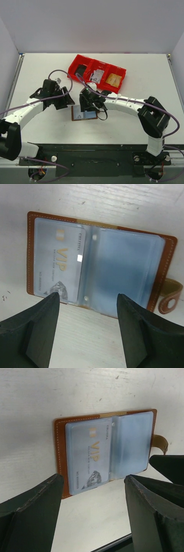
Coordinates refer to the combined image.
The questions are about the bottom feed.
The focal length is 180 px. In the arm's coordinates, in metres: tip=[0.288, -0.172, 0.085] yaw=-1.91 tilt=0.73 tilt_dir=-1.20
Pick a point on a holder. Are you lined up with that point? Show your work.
Holder: at (60, 439)
Where the gripper would land if it went straight down: (58, 450)
Error right in the picture: about 0.003 m
Error up in the picture: about 0.013 m
Picture right, in the arm's axes = (cos(yaw), sin(yaw)) = (cos(-1.91), sin(-1.91)) = (-0.333, -0.943)
Picture up, in the arm's axes = (-sin(yaw), cos(yaw)) = (0.943, -0.333)
Move = error right * picture right + error up * picture up = 0.003 * (-0.333, -0.943) + 0.013 * (0.943, -0.333) = (0.011, -0.007) m
New position = tip + move = (0.288, -0.172) + (0.011, -0.007) = (0.299, -0.179) m
Length of the move = sqrt(0.011^2 + (-0.007)^2) = 0.013 m
Lined up (within 0.02 m)? 0.013 < 0.02, so yes
